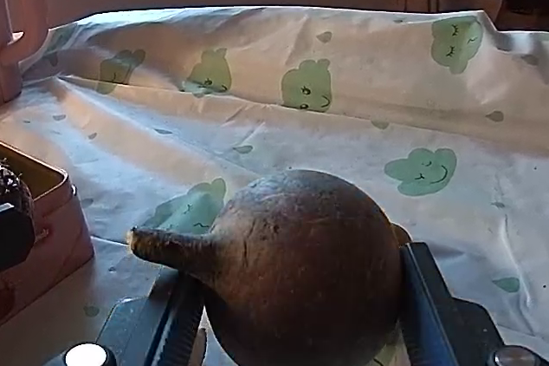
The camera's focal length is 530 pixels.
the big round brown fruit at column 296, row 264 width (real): 42 millimetres
